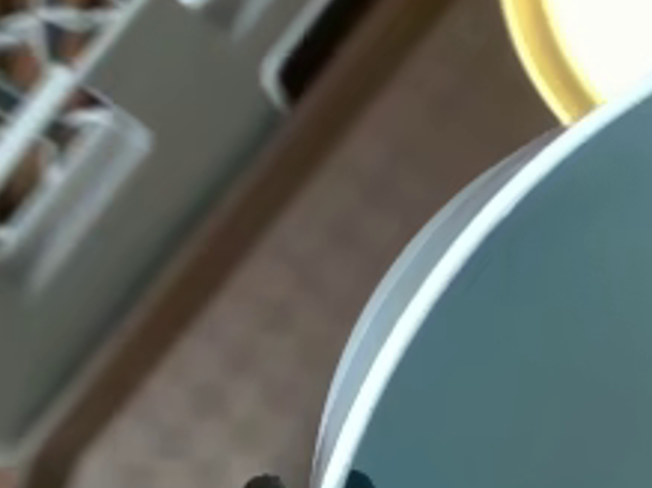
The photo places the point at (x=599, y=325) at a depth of 13 centimetres.
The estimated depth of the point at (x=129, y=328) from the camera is 32 centimetres.
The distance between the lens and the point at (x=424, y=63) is 32 centimetres.
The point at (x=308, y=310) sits 31 centimetres from the camera.
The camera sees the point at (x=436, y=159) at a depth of 31 centimetres.
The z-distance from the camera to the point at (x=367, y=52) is 32 centimetres.
